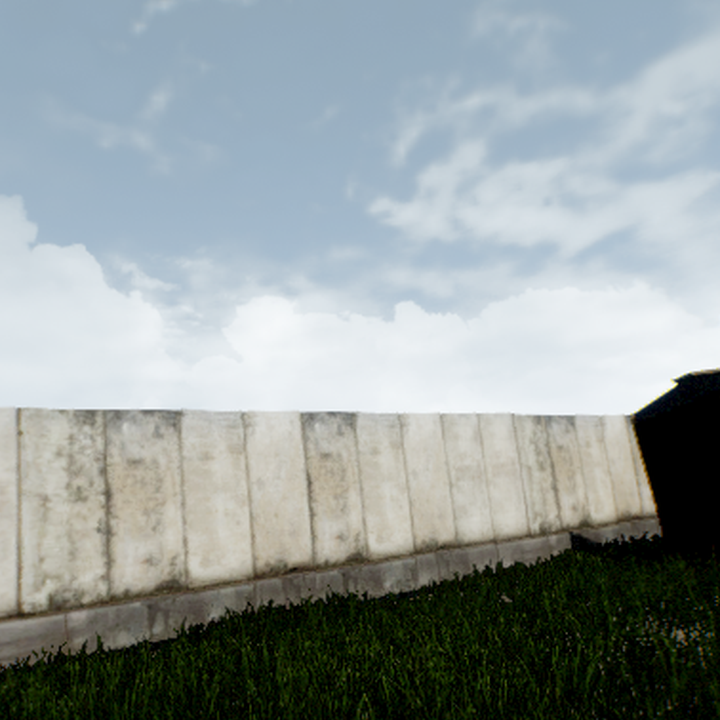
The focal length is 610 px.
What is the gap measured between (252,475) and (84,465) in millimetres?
2866

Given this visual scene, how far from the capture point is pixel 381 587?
11692 millimetres

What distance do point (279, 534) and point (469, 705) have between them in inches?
272

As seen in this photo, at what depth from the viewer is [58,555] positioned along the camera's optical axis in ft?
28.0

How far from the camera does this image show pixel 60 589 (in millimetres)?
8419

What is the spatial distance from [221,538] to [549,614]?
17.7 ft

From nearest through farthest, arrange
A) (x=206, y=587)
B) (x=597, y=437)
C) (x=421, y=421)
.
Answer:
(x=206, y=587) < (x=421, y=421) < (x=597, y=437)

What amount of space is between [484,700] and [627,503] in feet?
47.0

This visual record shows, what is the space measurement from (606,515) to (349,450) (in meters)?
8.49

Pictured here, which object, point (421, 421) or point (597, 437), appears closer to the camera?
point (421, 421)

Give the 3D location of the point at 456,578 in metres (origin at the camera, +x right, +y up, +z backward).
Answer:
(1.83, -4.23, -11.62)

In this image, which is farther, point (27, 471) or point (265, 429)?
point (265, 429)

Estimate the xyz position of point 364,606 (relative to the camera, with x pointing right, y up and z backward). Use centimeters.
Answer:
(7, -428, -1029)

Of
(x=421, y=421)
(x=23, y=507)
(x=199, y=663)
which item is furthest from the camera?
(x=421, y=421)

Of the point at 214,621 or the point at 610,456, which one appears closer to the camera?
the point at 214,621

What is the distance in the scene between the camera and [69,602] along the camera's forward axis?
8445mm

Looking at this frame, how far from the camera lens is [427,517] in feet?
42.2

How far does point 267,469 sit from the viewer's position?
1090 cm

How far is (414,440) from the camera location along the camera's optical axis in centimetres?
1317

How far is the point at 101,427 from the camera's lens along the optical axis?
9.36m

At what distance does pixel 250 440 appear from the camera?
1085 centimetres

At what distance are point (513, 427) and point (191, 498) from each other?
27.7 feet

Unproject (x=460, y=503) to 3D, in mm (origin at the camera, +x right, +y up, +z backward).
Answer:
(2196, -3236, -13516)
